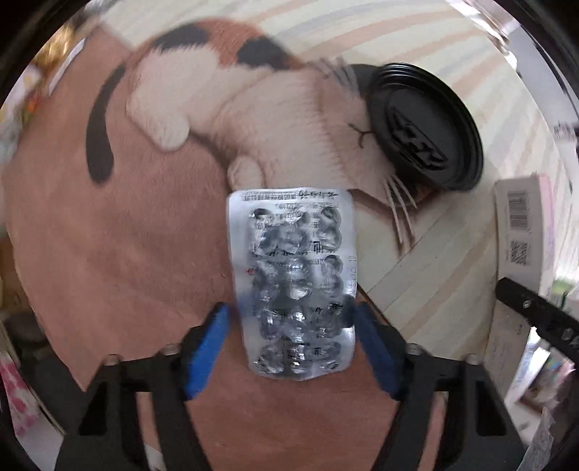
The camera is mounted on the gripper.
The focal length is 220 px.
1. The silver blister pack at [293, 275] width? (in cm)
6 cm
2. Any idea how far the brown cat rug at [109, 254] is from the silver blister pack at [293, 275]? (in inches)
5 in
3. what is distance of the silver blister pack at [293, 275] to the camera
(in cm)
11 cm
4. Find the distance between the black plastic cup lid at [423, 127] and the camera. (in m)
0.11 m
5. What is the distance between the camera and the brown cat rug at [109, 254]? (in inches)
4 in
